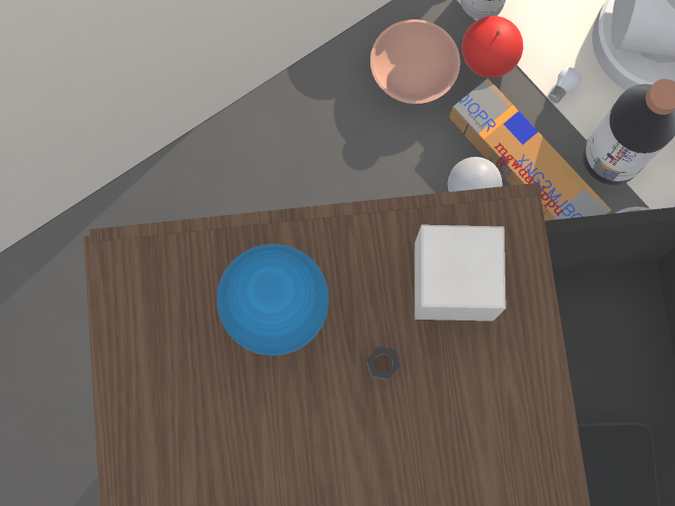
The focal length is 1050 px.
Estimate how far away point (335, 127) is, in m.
1.138
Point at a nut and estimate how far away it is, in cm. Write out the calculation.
Location: (387, 353)
Opposite edges: (377, 346), (388, 379)
Apparent size = sqrt((388 - 377)**2 + (379 - 346)**2) = 35 px
Actual size ~ 1.8 cm
Distance = focal length * actual size / apparent size = 1050 * 1.8 / 35 = 54.0 cm
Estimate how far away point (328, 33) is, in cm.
200.1
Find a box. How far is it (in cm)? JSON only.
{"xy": [523, 153], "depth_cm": 109.6}
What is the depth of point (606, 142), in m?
1.048
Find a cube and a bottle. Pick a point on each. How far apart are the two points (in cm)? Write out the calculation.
Cube: at (459, 272), depth ~ 53.4 cm
Bottle: at (631, 132), depth ~ 99.7 cm
Difference across the image ~ 25.1 cm
Depth difference = 99.7 - 53.4 = 46.3 cm
Total distance = sqrt(difference across the image**2 + depth difference**2) = sqrt(25.1**2 + 46.3**2) = 52.7 cm
